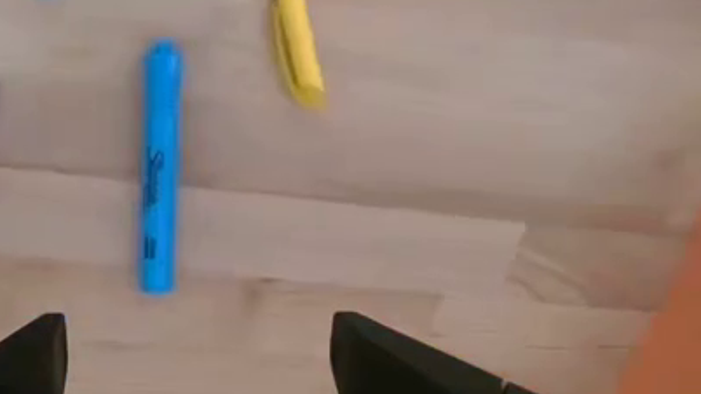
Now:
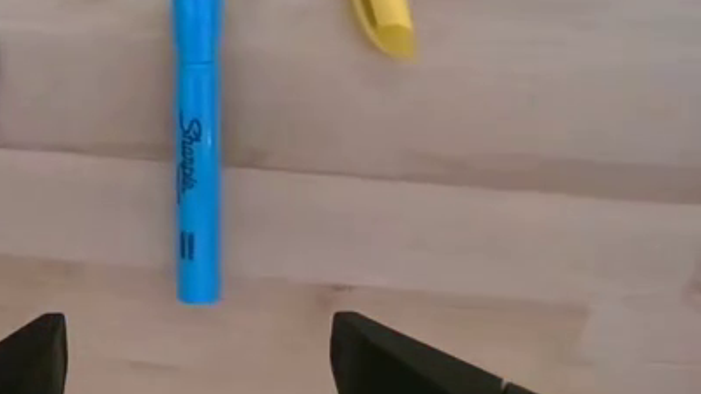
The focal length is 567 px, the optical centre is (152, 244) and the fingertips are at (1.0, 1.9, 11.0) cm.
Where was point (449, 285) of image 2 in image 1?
[347, 277]
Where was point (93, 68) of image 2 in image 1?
[76, 106]
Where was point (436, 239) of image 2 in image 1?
[339, 243]
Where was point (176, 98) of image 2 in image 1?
[145, 134]
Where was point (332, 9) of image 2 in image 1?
[265, 71]
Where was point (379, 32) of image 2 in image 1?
[300, 90]
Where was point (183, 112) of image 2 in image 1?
[150, 145]
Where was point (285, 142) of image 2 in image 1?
[227, 168]
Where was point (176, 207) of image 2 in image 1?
[140, 218]
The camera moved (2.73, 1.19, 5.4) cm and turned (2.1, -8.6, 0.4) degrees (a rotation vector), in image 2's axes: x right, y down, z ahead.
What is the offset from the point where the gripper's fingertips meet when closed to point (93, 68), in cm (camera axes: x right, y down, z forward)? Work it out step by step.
Match in image 1: (76, 106)
Lens distortion: small
Corrected for the turn = (76, 106) rotated by (-2.1, 8.6, -0.4) degrees = (161, 129)
Disparity in x = 161 - 93 = 68 px
Pixels from centre = 161 - 152 = 9 px
Depth = (focal length · move right - pixels from centre · move ahead) / disparity = (567 · 2.73 - 9 · 5.4) / 68 = (1547.91 - 48.6) / 68 = 1499.31 / 68 = 22.0 cm
Right of the camera = (x - centre x) · depth / focal length = (93 - 152) · 22.0 / 567 = -2.3 cm
Down from the camera = (y - centre y) · depth / focal length = (68 - 244) · 22.0 / 567 = -6.8 cm
Offset = (right, down, depth) - fingertips = (-2.3, -6.8, 22.0) - (1.0, 1.9, 11.0) = (-3.3, -8.7, 11.0) cm
Would closing now pinch that exact spot? no
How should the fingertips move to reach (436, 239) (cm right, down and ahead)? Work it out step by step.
Match in image 1: (339, 243)
Lens distortion: small
Corrected for the turn = (339, 243) rotated by (-2.1, 8.6, -0.4) degrees = (439, 263)
Disparity in y = 263 - 239 = 24 px
Pixels from centre = 263 - 244 = 19 px
Depth = (focal length · move down - pixels from centre · move ahead) / disparity = (567 · 1.19 - 19 · 5.4) / 24 = (674.73 - 102.6) / 24 = 572.13 / 24 = 23.8 cm
Right of the camera = (x - centre x) · depth / focal length = (436 - 152) · 23.8 / 567 = 11.9 cm
Down from the camera = (y - centre y) · depth / focal length = (239 - 244) · 23.8 / 567 = -0.2 cm
Offset = (right, down, depth) - fingertips = (11.9, -0.2, 23.8) - (1.0, 1.9, 11.0) = (10.9, -2.1, 12.8) cm
Would closing now pinch that exact spot? no
